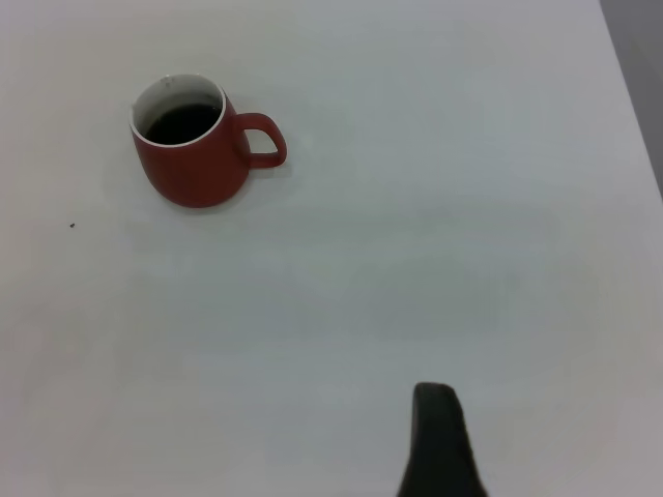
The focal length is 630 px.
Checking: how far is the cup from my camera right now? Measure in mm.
508
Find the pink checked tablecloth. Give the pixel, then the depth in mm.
Not found.
